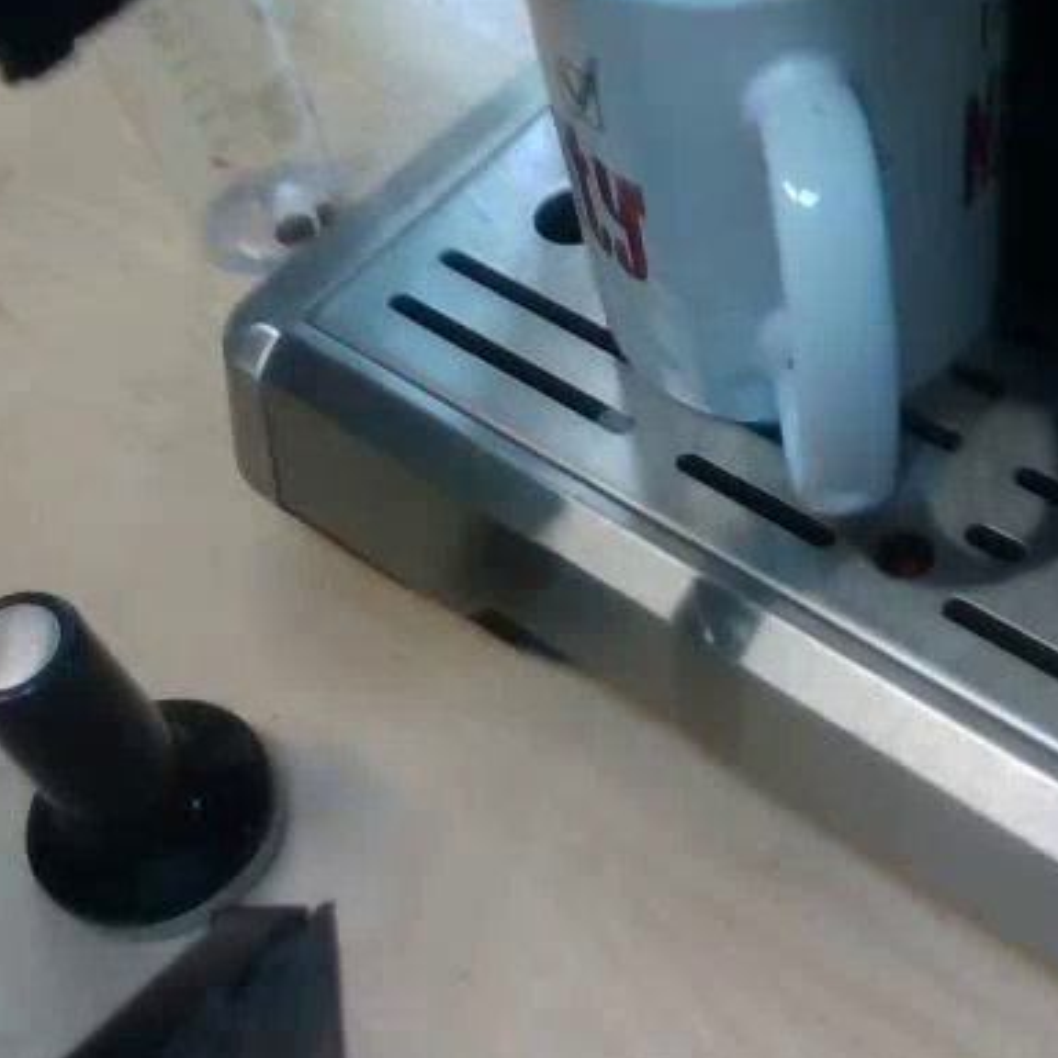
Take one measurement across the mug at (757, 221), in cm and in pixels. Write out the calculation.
Physical size ≈ 7.5 cm
Edges: (579, 221), (996, 221)
Size in pixels = 996 - 579 = 417 px
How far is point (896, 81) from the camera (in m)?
0.262
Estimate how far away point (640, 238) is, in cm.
29.0
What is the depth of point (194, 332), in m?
0.426
